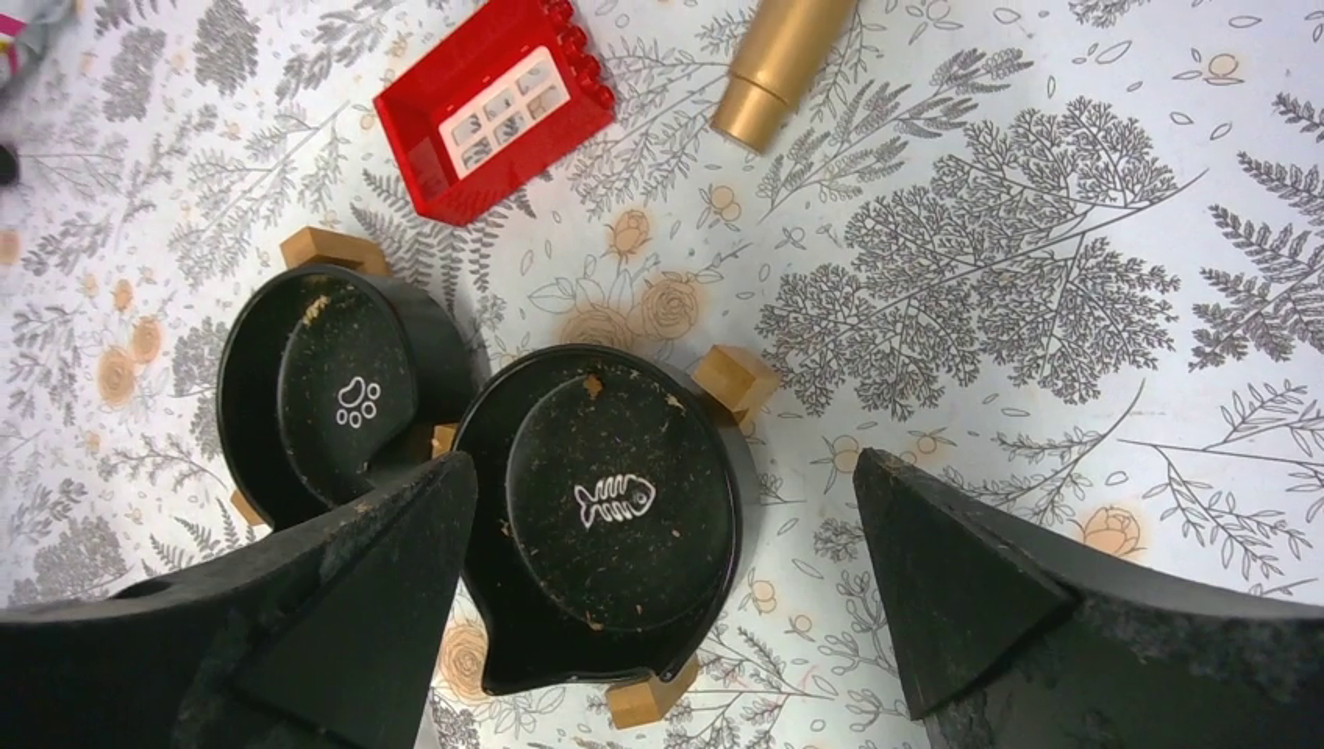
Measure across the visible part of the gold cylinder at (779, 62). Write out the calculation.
True size: about 3.1 cm
Endpoints: (741, 41), (812, 80)
Size in pixels = sqrt((812 - 741)^2 + (80 - 41)^2) = 81 px
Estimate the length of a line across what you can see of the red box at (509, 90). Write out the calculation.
True size: about 10.4 cm
Endpoints: (399, 167), (585, 38)
Size in pixels = sqrt((585 - 399)^2 + (167 - 38)^2) = 226 px
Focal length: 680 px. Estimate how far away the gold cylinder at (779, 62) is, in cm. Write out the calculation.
Distance = focal length * true size / size in pixels = 680 * 3.1 / 81 = 26.0 cm
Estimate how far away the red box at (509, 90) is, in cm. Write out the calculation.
Distance = focal length * true size / size in pixels = 680 * 10.4 / 226 = 31.3 cm
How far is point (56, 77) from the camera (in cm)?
47.3
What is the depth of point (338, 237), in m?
0.33
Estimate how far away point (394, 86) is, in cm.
31.3
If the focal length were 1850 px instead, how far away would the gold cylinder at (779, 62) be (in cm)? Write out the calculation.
Distance = focal length * true size / size in pixels = 1850 * 3.1 / 81 = 70.8 cm
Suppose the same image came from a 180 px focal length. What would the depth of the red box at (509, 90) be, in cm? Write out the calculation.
Distance = focal length * true size / size in pixels = 180 * 10.4 / 226 = 8.3 cm
